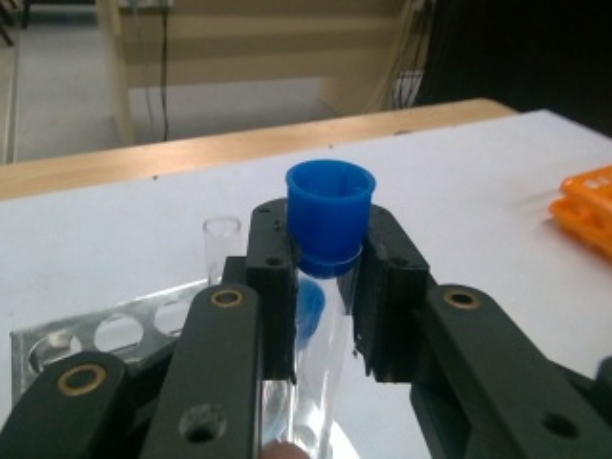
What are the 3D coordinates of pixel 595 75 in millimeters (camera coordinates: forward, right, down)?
(1156, 767, -410)

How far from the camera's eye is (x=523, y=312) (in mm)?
308

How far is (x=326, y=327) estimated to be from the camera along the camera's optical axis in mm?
98

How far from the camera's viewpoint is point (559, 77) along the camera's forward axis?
1.242 metres

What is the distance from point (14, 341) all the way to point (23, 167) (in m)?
0.326

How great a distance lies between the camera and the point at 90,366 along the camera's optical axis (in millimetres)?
60

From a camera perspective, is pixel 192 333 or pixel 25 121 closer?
pixel 192 333

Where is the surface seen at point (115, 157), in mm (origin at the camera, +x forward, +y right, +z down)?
(433, -206, -78)

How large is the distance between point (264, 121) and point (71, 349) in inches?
77.51

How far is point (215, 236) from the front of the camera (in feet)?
0.526

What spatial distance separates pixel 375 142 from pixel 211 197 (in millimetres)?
227

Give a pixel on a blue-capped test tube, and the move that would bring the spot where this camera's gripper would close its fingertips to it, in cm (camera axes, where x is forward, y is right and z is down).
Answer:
(327,278), offset (-1.9, 0.3, 0.5)

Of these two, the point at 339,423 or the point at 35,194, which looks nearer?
the point at 339,423

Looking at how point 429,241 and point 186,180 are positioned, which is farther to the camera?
point 186,180

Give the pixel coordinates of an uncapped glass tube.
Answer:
(220, 247)

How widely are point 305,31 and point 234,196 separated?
1.410 metres

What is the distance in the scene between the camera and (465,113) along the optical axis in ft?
2.164

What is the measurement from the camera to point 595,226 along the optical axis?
37.5 cm

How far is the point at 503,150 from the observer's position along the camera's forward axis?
527mm
